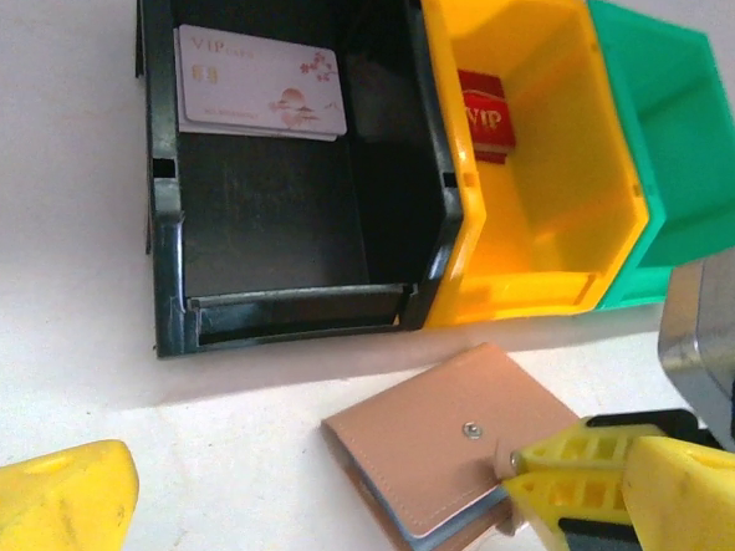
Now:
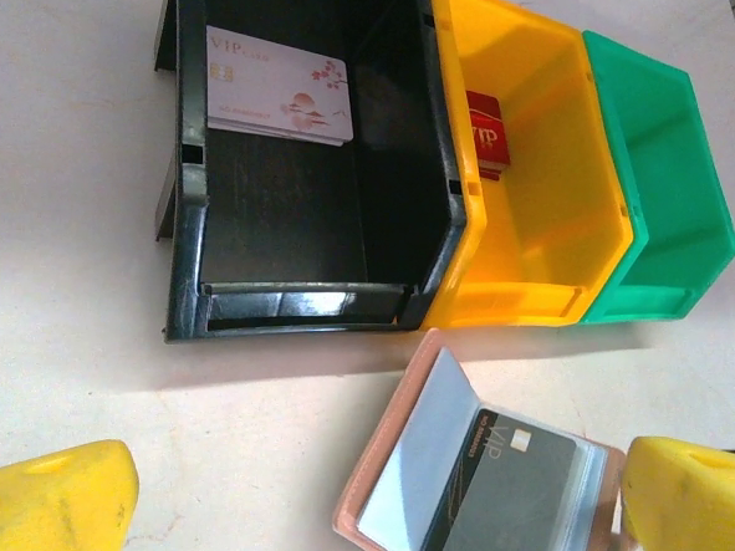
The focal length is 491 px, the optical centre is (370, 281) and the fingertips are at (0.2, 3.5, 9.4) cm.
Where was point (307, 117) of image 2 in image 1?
[297, 113]
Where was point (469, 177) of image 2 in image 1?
[464, 167]
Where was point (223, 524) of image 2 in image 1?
[230, 536]
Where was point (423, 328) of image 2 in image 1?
[427, 327]
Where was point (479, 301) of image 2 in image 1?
[485, 295]
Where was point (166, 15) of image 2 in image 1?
[137, 20]
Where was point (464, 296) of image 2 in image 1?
[469, 291]
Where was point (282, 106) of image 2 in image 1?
[271, 104]
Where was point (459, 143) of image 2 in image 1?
[453, 131]
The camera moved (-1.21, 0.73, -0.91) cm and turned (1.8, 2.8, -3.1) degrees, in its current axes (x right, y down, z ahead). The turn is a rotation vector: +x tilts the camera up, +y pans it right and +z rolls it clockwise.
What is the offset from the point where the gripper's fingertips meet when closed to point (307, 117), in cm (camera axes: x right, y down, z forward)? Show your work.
Same point in image 1: (297, 113)
Lens distortion: small
Corrected for the turn = (297, 113) rotated by (-1.8, -2.8, 3.1) degrees = (282, 124)
Disparity in x = 282 - 307 = -25 px
Pixels from centre = 282 - 370 = -88 px
Depth = (focal length * move right - pixels from centre * move ahead) / disparity = (491 * (-1.21) - (-88) * (-0.91)) / (-25) = (-594.11 - 80.08) / (-25) = -674.19 / (-25) = 27.0 cm
Right of the camera = (x - centre x) * depth / focal length = (307 - 370) * 27.0 / 491 = -3.5 cm
Down from the camera = (y - centre y) * depth / focal length = (117 - 281) * 27.0 / 491 = -9.0 cm
Offset = (right, down, depth) - fingertips = (-3.5, -9.0, 27.0) - (0.2, 3.5, 9.4) = (-3.7, -12.5, 17.6) cm
Would closing now pinch that exact spot? no
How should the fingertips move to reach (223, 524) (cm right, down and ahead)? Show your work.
Same point in image 1: (230, 536)
Lens distortion: small
Corrected for the turn = (230, 536) rotated by (-1.8, -2.8, 3.1) degrees = (186, 551)
Disparity in x = 186 - 223 = -37 px
Pixels from centre = 186 - 370 = -184 px
Depth = (focal length * move right - pixels from centre * move ahead) / disparity = (491 * (-1.21) - (-184) * (-0.91)) / (-37) = (-594.11 - 167.44) / (-37) = -761.55 / (-37) = 20.6 cm
Right of the camera = (x - centre x) * depth / focal length = (223 - 370) * 20.6 / 491 = -6.2 cm
Down from the camera = (y - centre y) * depth / focal length = (524 - 281) * 20.6 / 491 = 10.2 cm
Offset = (right, down, depth) - fingertips = (-6.2, 10.2, 20.6) - (0.2, 3.5, 9.4) = (-6.4, 6.7, 11.2) cm
Would closing now pinch that exact spot? no
